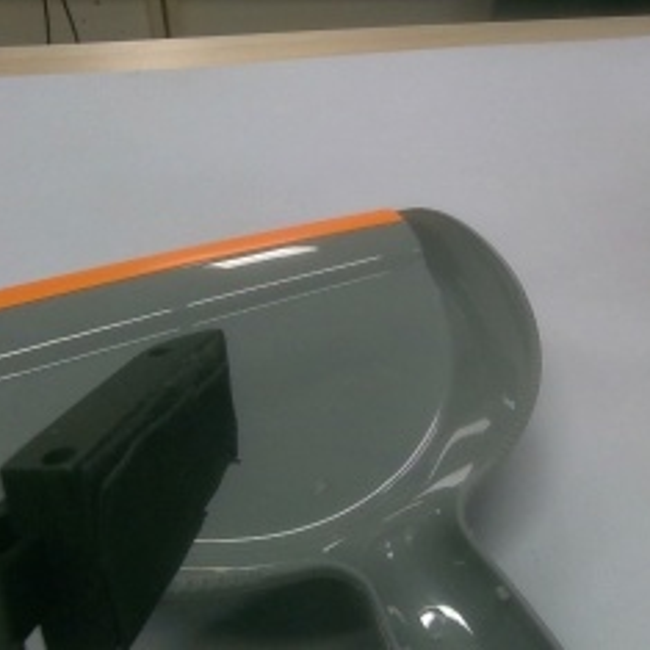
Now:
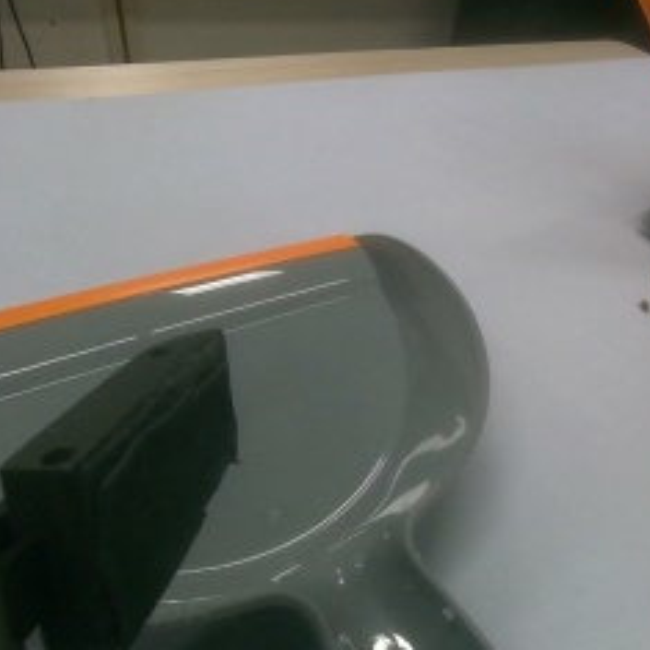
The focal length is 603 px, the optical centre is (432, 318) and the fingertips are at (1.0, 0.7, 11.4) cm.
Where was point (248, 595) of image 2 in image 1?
[297, 565]
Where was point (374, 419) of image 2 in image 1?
[418, 397]
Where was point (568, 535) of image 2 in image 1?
[620, 518]
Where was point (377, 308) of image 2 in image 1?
[421, 284]
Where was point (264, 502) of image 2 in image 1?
[308, 476]
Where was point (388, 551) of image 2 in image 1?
[439, 526]
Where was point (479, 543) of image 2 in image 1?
[530, 523]
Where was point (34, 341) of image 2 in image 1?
[75, 311]
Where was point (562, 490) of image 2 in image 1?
[614, 473]
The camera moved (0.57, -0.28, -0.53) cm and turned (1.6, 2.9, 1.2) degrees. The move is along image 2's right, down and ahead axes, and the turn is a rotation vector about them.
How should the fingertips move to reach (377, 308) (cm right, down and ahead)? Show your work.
In image 1: (421, 284)
Lens distortion: small
Without the rotation = (421, 284) rotated by (-1.6, -2.9, -1.2) degrees = (390, 301)
Shift in x = 390 - 377 = 13 px
Pixels from centre = 390 - 432 = -42 px
Depth = (focal length * move right - pixels from centre * move ahead) / shift = (603 * 0.57 - (-42) * (-0.53)) / 13 = (343.71 - 22.26) / 13 = 321.45 / 13 = 24.7 cm
Right of the camera = (x - centre x) * depth / focal length = (377 - 432) * 24.7 / 603 = -2.3 cm
Down from the camera = (y - centre y) * depth / focal length = (308 - 318) * 24.7 / 603 = -0.4 cm
Offset = (right, down, depth) - fingertips = (-2.3, -0.4, 24.7) - (1.0, 0.7, 11.4) = (-3.3, -1.1, 13.3) cm
Would the fingertips close on that exact spot? no
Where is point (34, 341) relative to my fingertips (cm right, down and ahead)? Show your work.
In image 1: (75, 311)
Lens distortion: small
Without the rotation = (75, 311) rotated by (-1.6, -2.9, -1.2) degrees = (32, 336)
Shift in y = 336 - 341 = -5 px, too small to triangulate
Depth ≈ 19.7 cm
Right of the camera = (x - centre x) * depth / focal length = (34 - 432) * 19.7 / 603 = -13.0 cm
Down from the camera = (y - centre y) * depth / focal length = (341 - 318) * 19.7 / 603 = 0.8 cm
Offset = (right, down, depth) - fingertips = (-13.0, 0.8, 19.7) - (1.0, 0.7, 11.4) = (-14.0, 0.1, 8.3) cm
Would the fingertips close on that exact spot? no
